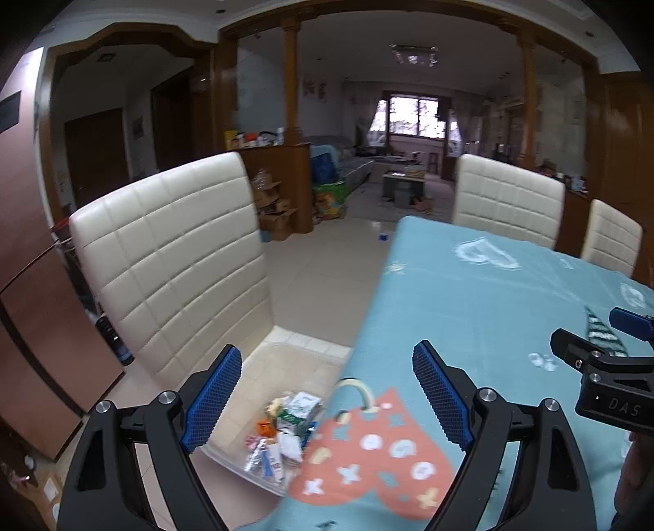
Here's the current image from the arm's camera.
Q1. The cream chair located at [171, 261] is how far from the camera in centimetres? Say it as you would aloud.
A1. Thirty-nine centimetres.

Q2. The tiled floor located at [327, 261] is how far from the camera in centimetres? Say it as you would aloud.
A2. Two hundred centimetres.

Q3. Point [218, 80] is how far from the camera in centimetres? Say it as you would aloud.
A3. One hundred seventy-seven centimetres.

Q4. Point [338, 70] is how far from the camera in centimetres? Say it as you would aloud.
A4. Three hundred eighty-seven centimetres.

